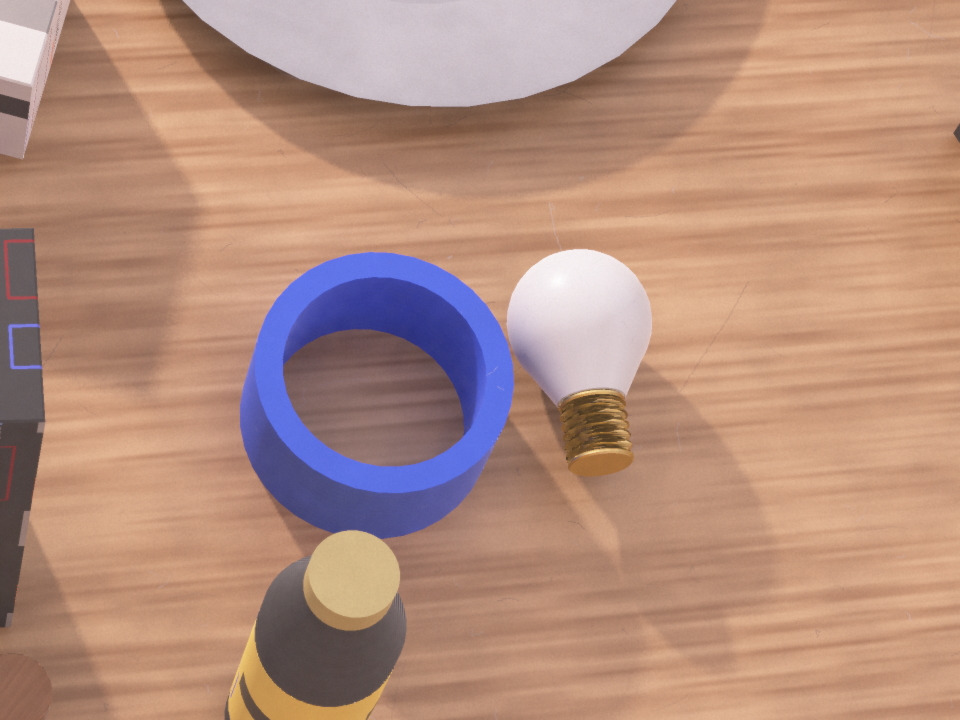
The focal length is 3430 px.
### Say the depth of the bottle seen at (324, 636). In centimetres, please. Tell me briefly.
112cm from the camera.

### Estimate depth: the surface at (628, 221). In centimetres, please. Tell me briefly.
Its depth is about 136cm.

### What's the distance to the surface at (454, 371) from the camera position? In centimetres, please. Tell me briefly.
Depth: 131cm.

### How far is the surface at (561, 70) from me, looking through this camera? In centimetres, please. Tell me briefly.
The camera is 136cm from the surface at (561, 70).

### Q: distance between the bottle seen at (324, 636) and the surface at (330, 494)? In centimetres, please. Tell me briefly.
I'd say 14cm.

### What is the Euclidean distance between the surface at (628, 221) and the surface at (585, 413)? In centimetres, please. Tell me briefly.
The distance is about 11cm.

